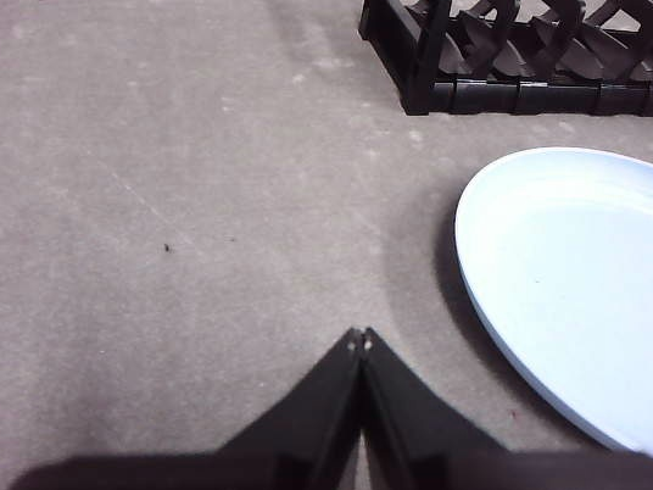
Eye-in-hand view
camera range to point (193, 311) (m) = 0.22
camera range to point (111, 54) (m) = 0.35
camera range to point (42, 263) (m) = 0.23
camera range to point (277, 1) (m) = 0.45
